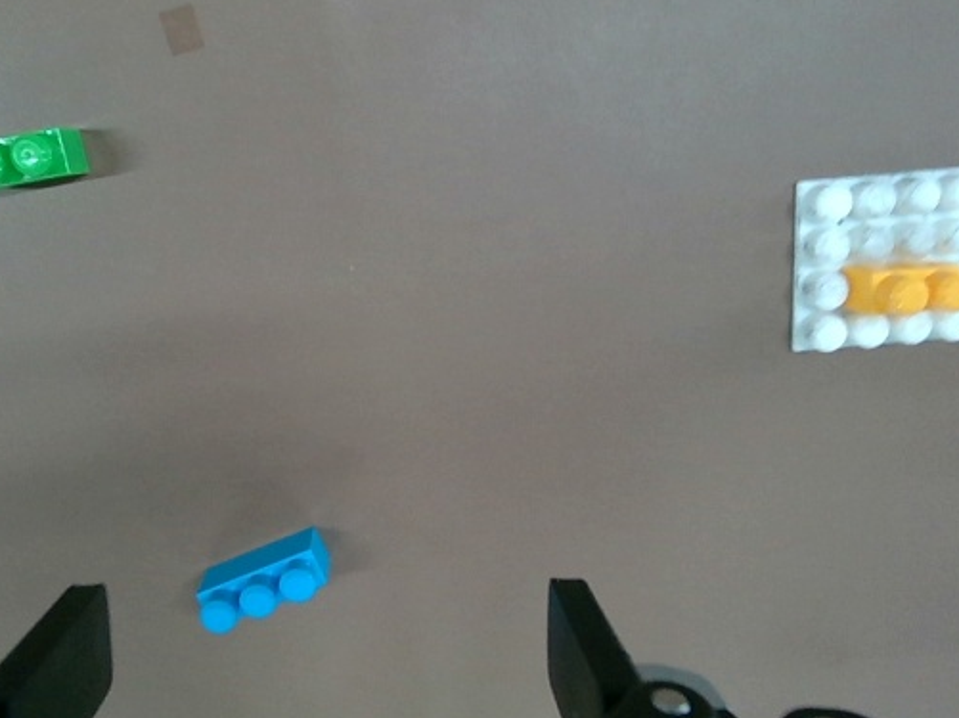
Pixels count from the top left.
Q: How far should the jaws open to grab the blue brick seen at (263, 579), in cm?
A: Probably around 5.0 cm.
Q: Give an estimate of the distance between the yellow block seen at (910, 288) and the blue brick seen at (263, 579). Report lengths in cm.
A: That's roughly 49.5 cm.
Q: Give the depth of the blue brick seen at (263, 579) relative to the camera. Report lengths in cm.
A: Approximately 54.9 cm.
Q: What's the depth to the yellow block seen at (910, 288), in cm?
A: About 49.4 cm from the camera.
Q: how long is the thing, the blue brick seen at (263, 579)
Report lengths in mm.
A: I make the blue brick seen at (263, 579) about 102 mm.
